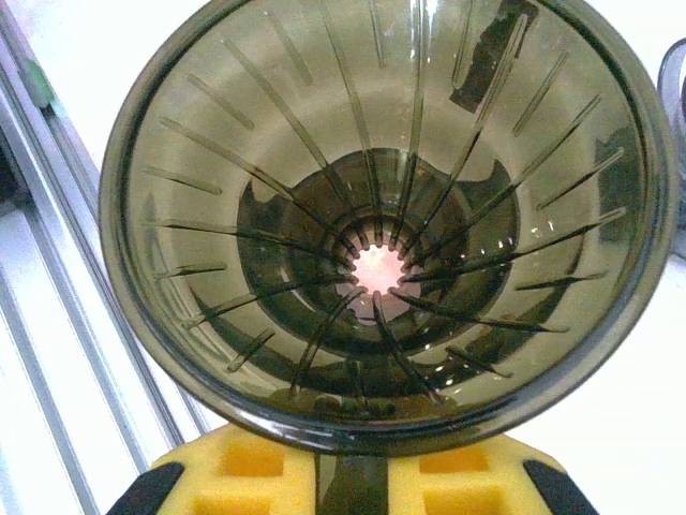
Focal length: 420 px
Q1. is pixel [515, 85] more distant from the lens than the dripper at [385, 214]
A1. no

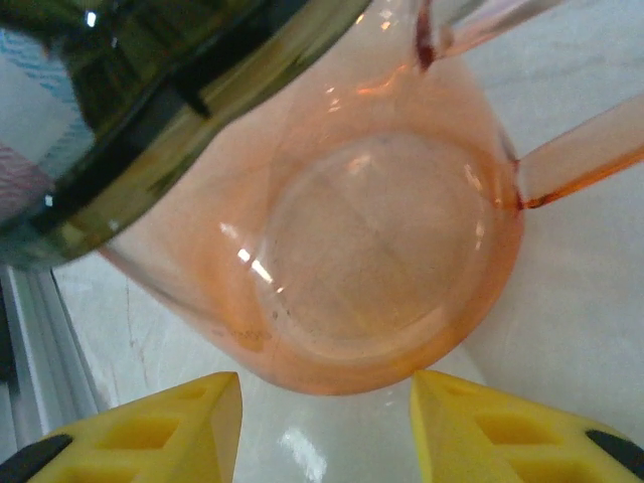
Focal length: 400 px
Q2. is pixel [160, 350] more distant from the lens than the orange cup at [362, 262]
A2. yes

